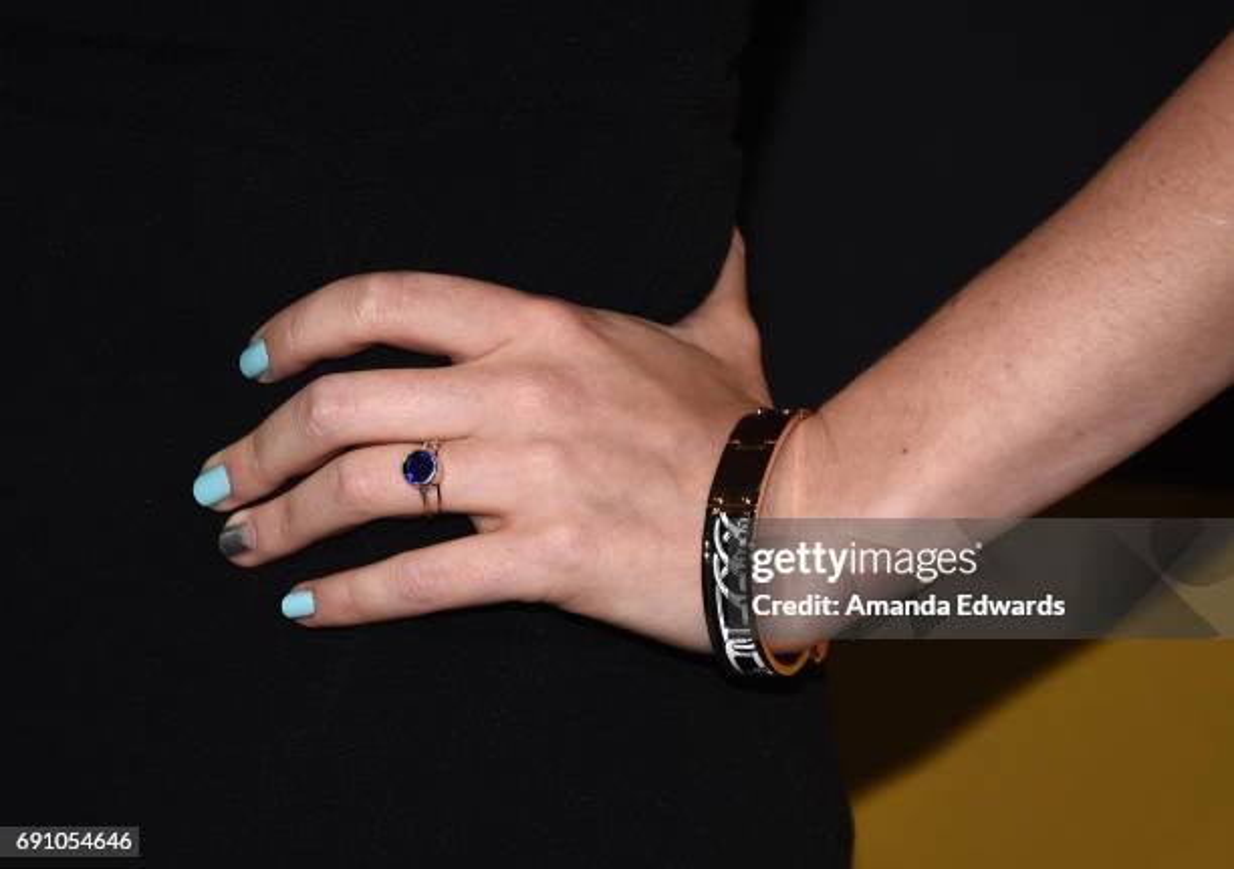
<question>depth of the ring near 426,474</question>
<answer>536 millimetres</answer>
<question>What depth does the camera see the bracelet near 736,545 at?</question>
<answer>558 millimetres</answer>
<question>how much behind the spot at pixel 1089,424 is the spot at pixel 984,740</question>
<answer>270 millimetres</answer>
